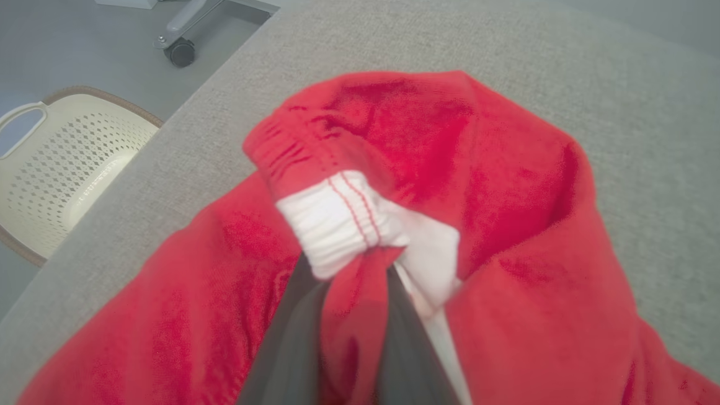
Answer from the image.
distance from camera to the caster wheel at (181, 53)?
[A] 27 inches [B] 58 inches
[A]
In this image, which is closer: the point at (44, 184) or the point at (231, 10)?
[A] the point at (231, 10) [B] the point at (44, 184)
[B]
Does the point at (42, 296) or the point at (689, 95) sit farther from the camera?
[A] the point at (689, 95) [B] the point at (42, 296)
[A]
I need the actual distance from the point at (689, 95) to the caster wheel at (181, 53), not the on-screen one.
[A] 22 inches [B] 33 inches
[B]
